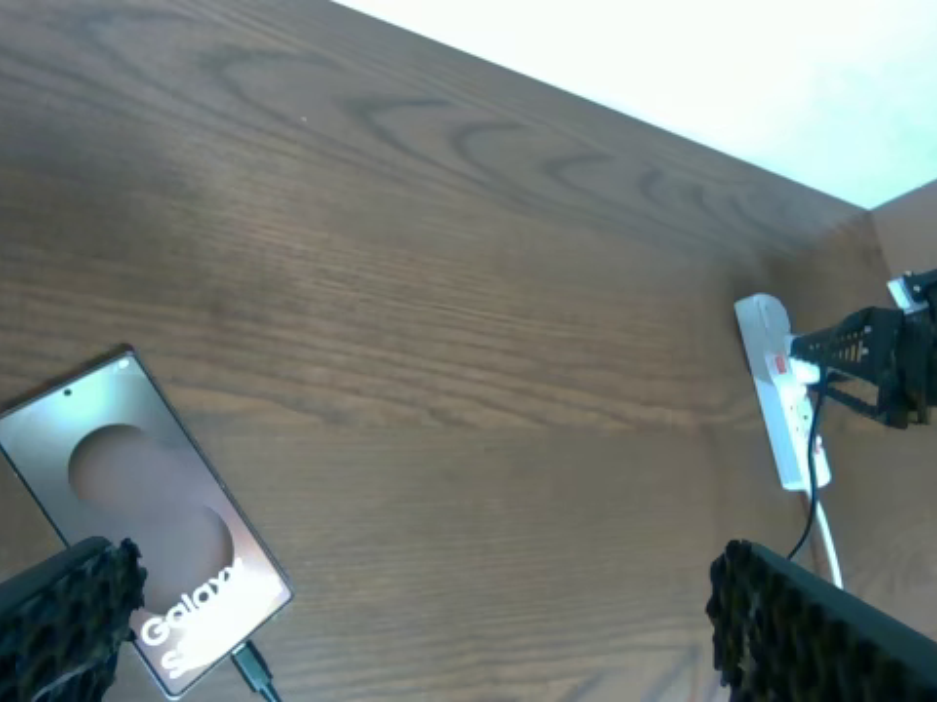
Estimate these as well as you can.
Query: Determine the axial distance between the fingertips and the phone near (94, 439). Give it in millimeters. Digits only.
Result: 196
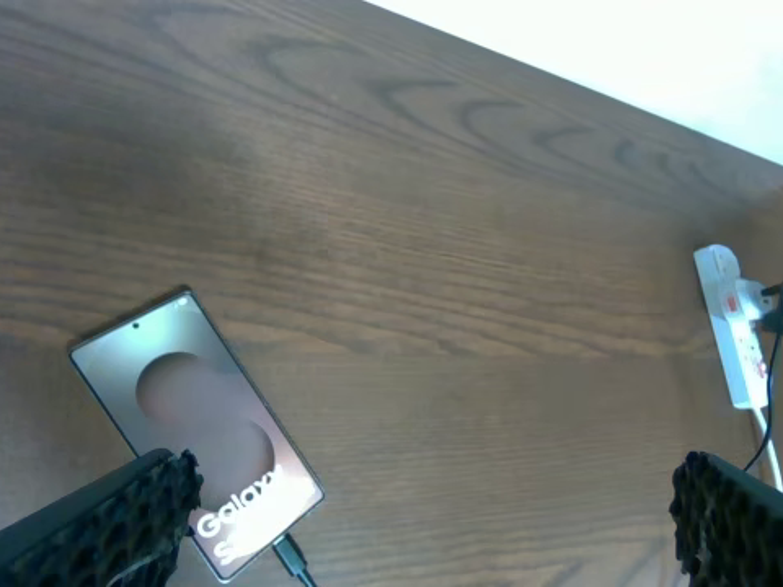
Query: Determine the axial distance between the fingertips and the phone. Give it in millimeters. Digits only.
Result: 189
